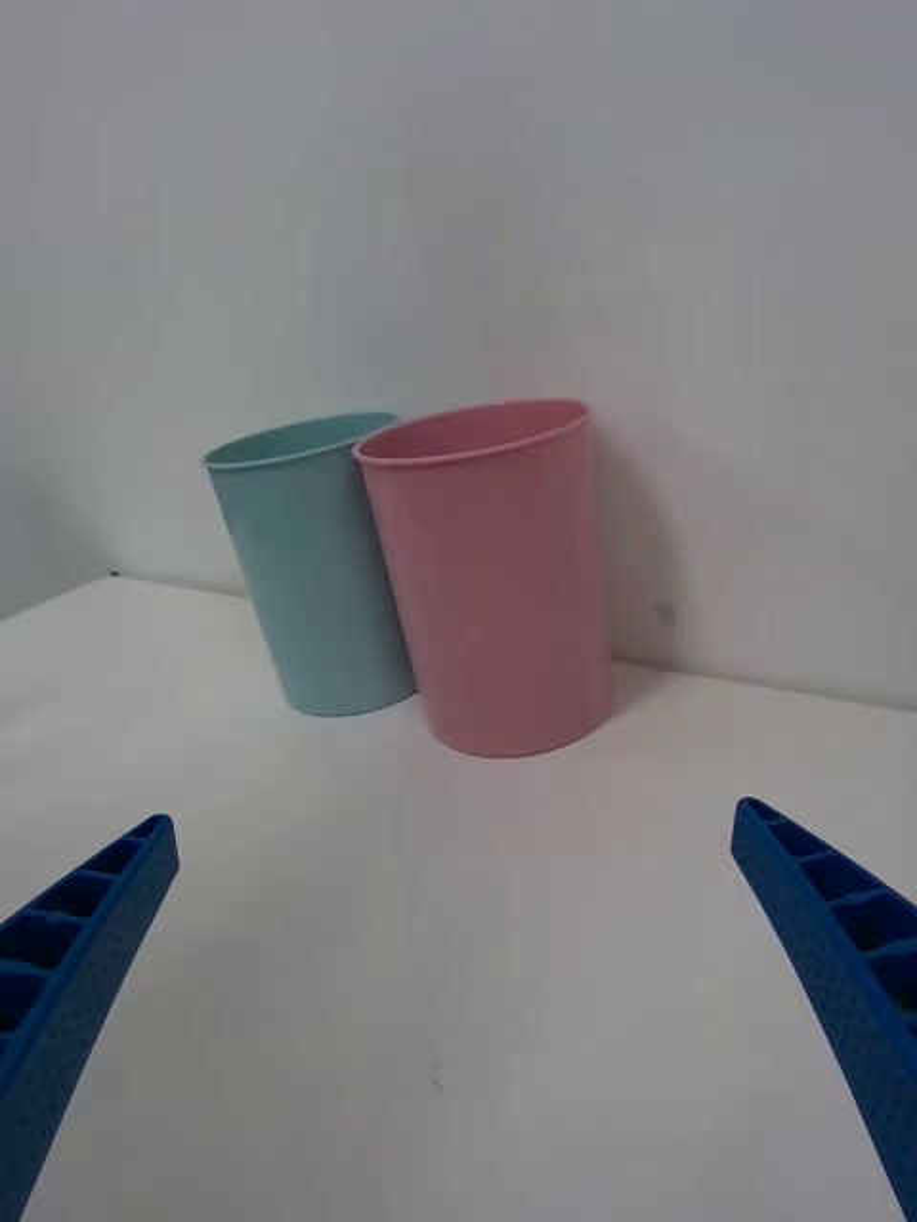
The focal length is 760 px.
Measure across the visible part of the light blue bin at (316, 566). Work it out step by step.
Physical span ≈ 26.4 cm
Edge pixels: (298, 423), (321, 716)
Apparent span = sqrt((321 - 298)^2 + (716 - 423)^2) = 294 px
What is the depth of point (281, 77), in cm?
58.7
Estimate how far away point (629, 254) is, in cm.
48.6
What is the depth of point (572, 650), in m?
0.512
